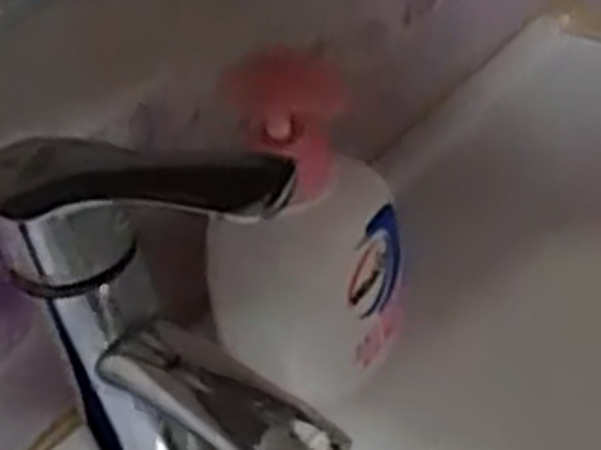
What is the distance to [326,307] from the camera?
475 mm

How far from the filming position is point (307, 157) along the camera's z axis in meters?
0.471

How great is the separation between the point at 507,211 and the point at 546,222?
0.026 meters

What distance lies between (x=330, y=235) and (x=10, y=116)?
0.138m

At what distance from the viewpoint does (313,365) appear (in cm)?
50.2

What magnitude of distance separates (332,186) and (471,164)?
0.224 meters

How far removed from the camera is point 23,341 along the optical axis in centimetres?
50.4

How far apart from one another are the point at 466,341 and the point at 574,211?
11.4 centimetres

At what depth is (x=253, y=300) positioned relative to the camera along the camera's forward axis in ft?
1.586

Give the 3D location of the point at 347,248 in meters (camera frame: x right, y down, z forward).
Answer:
(0.021, 0.010, 0.490)

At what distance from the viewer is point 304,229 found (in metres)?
0.461

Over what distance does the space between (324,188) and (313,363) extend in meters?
0.080

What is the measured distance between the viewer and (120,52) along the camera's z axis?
0.497 metres

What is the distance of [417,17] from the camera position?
26.48 inches

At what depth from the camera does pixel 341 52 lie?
0.644 meters

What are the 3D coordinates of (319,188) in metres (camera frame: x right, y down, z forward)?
(0.009, -0.015, 0.484)

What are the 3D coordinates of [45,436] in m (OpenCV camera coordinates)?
(-0.115, 0.098, 0.531)

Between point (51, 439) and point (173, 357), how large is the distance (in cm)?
14.3
